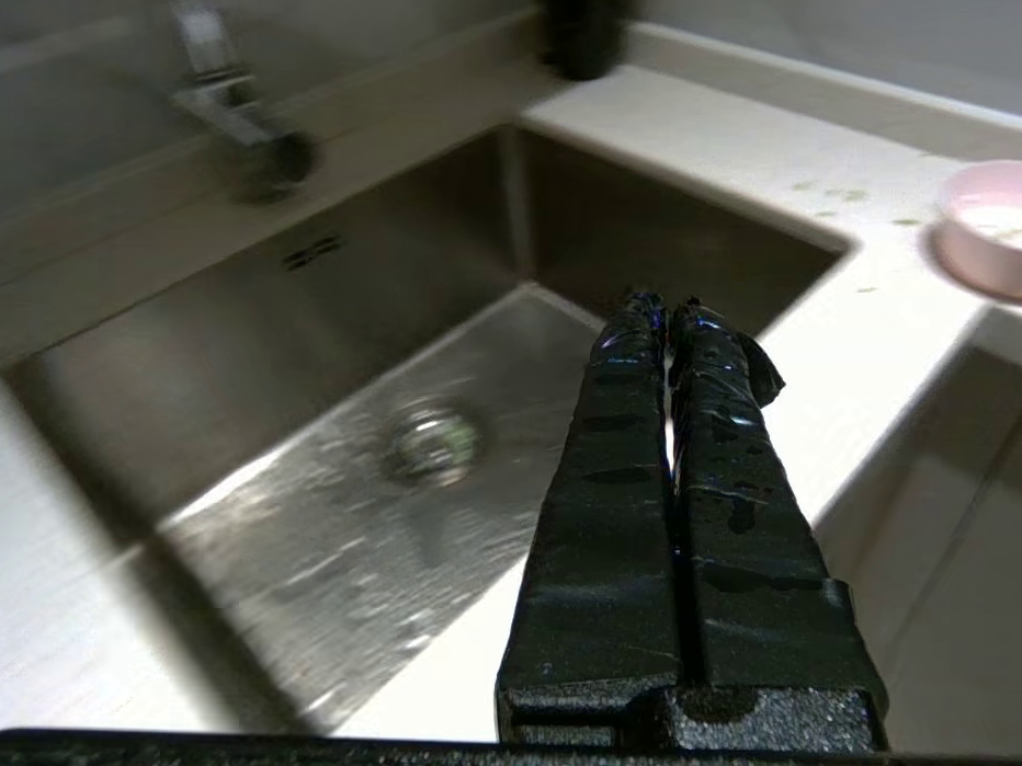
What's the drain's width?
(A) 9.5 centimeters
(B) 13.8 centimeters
A
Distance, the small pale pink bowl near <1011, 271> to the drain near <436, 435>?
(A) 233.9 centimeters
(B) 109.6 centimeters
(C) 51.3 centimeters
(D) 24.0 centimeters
C
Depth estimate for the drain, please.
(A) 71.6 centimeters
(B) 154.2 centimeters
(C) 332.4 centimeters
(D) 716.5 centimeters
A
